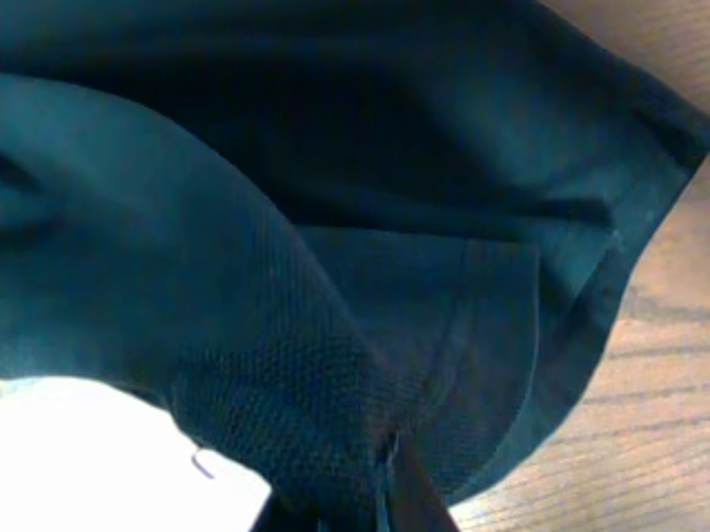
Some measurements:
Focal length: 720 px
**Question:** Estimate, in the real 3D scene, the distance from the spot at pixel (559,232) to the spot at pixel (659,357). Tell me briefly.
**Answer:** 81mm

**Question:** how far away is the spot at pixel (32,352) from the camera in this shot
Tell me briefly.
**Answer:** Its depth is about 309mm.

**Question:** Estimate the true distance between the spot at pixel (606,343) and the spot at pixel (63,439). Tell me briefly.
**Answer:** It comes to 263mm.

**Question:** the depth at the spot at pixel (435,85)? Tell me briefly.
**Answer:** 345mm from the camera.

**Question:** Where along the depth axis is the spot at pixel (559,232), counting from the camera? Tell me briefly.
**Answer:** Roughly 344mm from the viewpoint.

